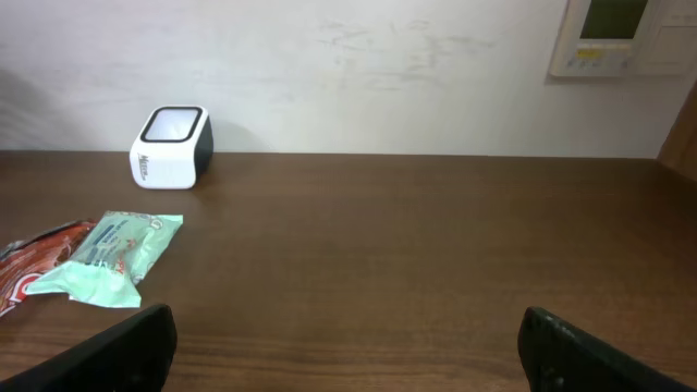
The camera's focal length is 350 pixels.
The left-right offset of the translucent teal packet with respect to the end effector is 20.8 centimeters to the left.
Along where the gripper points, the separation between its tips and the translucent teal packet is 18.3 centimeters.
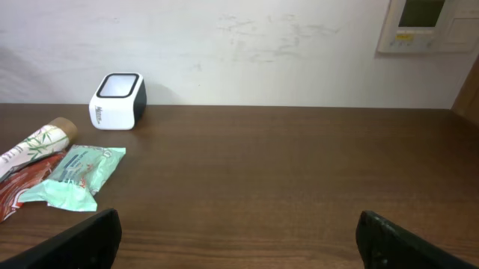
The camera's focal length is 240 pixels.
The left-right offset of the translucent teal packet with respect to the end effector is 20.8 centimeters to the left.
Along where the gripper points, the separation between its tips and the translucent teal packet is 19.0 centimeters.
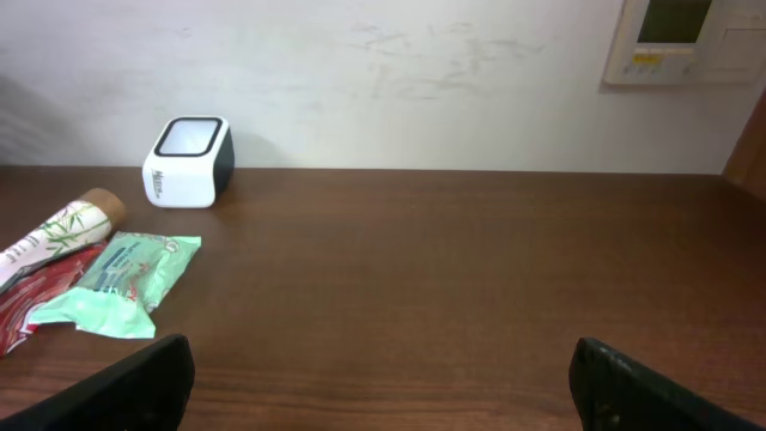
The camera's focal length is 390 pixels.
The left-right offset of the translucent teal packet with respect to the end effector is 21.2 centimeters to the left.
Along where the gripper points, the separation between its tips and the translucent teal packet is 17.3 centimeters.
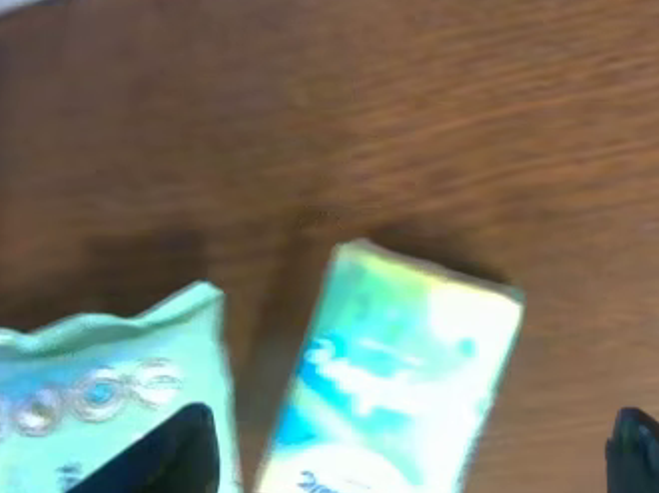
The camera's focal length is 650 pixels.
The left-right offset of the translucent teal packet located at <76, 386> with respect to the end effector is 8.9 centimeters to the left.
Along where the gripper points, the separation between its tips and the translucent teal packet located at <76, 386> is 6.3 centimeters.
